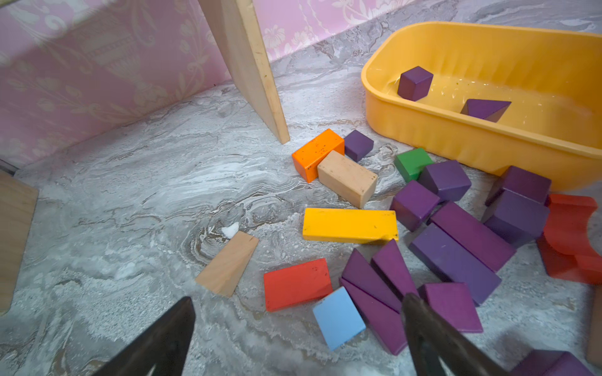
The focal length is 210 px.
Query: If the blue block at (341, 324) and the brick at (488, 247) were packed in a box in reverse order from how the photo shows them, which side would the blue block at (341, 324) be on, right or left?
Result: Right.
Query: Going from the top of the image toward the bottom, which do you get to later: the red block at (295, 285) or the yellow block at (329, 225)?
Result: The red block.
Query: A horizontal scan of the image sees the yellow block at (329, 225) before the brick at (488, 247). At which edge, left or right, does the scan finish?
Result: Right.
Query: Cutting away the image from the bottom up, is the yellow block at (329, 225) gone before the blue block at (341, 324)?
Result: No.
